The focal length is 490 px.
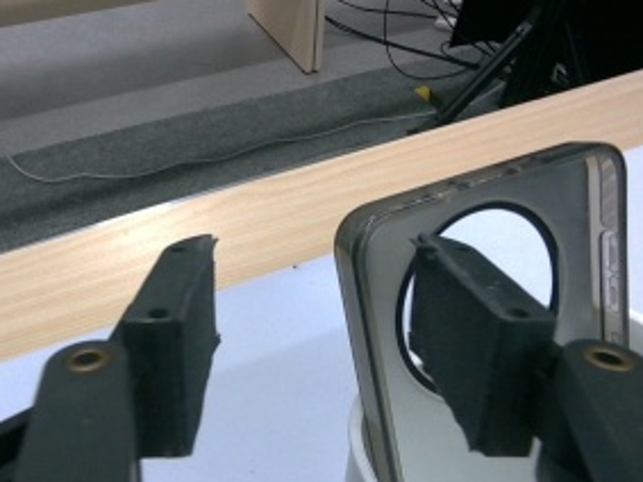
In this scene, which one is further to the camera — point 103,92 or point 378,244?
point 103,92

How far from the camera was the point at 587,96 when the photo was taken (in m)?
0.460

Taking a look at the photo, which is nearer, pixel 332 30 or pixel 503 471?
pixel 503 471

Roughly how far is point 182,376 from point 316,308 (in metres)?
0.187

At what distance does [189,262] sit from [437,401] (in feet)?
0.224

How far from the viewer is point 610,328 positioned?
143 millimetres

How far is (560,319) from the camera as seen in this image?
0.142 metres

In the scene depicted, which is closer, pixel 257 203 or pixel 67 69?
pixel 257 203

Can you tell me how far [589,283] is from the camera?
0.456 feet

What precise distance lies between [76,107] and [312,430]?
165.3 centimetres

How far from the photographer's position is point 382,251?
0.111 metres

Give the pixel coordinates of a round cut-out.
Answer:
(519, 248)

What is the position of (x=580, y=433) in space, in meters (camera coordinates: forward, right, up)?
(0.060, 0.030, -0.022)

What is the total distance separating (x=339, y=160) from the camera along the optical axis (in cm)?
38.2

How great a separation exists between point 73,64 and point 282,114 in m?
0.845

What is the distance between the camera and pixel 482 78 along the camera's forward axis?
1431mm

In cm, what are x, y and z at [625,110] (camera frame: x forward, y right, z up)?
(44.8, 26.0, 11.2)

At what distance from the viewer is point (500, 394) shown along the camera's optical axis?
75 mm
